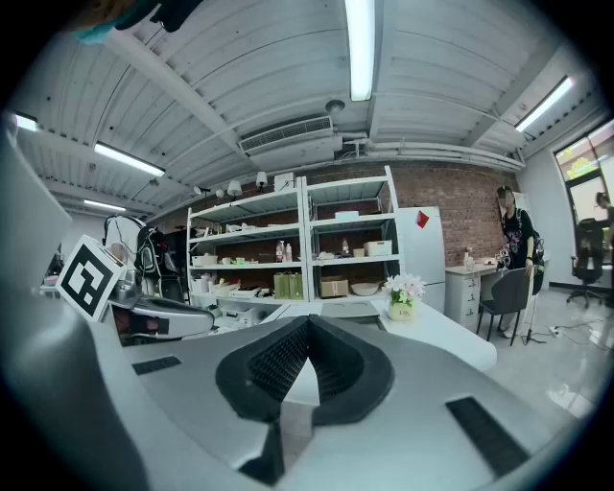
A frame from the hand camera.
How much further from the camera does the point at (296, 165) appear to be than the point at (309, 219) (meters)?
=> 0.60 metres.
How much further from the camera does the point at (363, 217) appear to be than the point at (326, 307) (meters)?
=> 0.77 metres.
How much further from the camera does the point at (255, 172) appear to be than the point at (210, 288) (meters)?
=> 0.59 metres.
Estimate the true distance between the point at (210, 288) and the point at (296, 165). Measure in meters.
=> 2.32 metres.
